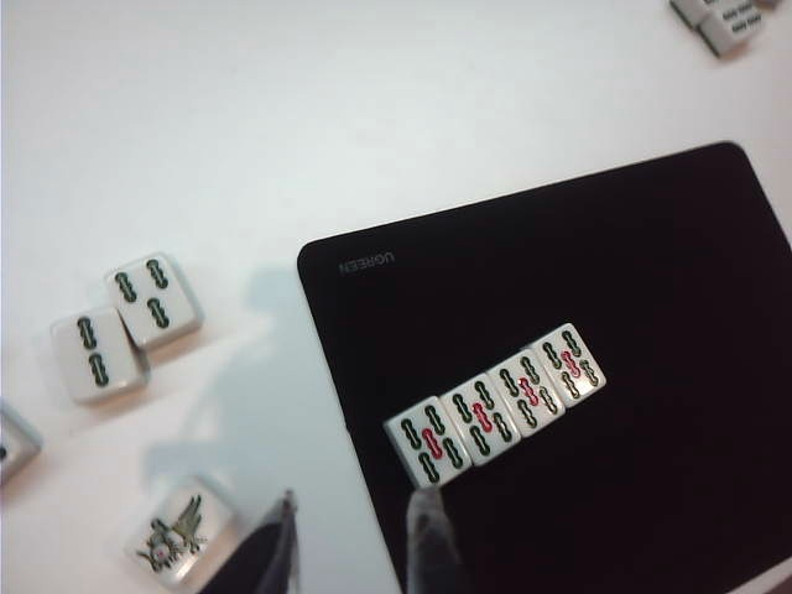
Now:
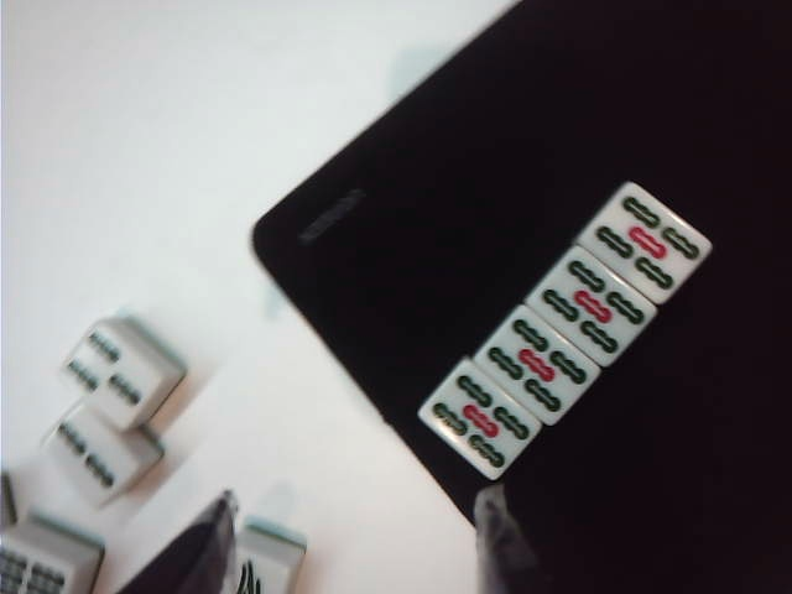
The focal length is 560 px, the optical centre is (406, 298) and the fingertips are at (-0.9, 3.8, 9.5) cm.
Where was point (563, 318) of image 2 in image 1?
[508, 392]
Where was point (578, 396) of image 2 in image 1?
[502, 450]
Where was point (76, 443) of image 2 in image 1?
[90, 337]
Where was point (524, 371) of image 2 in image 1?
[473, 419]
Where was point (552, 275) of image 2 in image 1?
[509, 360]
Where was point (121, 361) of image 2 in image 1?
[165, 291]
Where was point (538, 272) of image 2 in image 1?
[500, 356]
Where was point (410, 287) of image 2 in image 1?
[405, 334]
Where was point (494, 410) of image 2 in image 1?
[444, 439]
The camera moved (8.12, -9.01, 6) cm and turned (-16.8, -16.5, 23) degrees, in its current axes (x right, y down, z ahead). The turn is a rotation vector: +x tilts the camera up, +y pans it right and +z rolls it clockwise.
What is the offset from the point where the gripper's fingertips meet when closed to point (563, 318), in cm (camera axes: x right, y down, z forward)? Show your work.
Same point in image 1: (508, 392)
Lens distortion: small
With the camera's turn undone = (508, 392) rotated by (16.8, 16.5, -23) degrees = (685, 143)
Disparity in y = 143 - 318 = -175 px
Pixels from centre = 143 - 298 = -155 px
Depth = (focal length × move down - pixels from centre × move ahead) / disparity = (560 × (-9.01) - (-155) × 6) / (-175) = (-5045.6 - (-930)) / (-175) = -4115.6 / (-175) = 23.5 cm
Right of the camera = (x - centre x) × depth / focal length = (563 - 406) × 23.5 / 560 = 6.6 cm
Down from the camera = (y - centre y) × depth / focal length = (318 - 298) × 23.5 / 560 = 0.8 cm
Offset = (right, down, depth) - fingertips = (6.6, 0.8, 23.5) - (-0.9, 3.8, 9.5) = (7.5, -3.0, 14.0) cm
Between the fingers? no
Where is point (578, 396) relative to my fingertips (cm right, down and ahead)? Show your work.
Same point in image 1: (502, 450)
Lens distortion: small
With the camera's turn undone = (502, 450) rotated by (16.8, 16.5, -23) degrees = (698, 205)
Disparity in y = 205 - 396 = -191 px
Pixels from centre = 205 - 298 = -93 px
Depth = (focal length × move down - pixels from centre × move ahead) / disparity = (560 × (-9.01) - (-93) × 6) / (-191) = (-5045.6 - (-558)) / (-191) = -4487.6 / (-191) = 23.5 cm
Right of the camera = (x - centre x) × depth / focal length = (578 - 406) × 23.5 / 560 = 7.2 cm
Down from the camera = (y - centre y) × depth / focal length = (396 - 298) × 23.5 / 560 = 4.1 cm
Offset = (right, down, depth) - fingertips = (7.2, 4.1, 23.5) - (-0.9, 3.8, 9.5) = (8.1, 0.3, 14.0) cm
Between the fingers? no
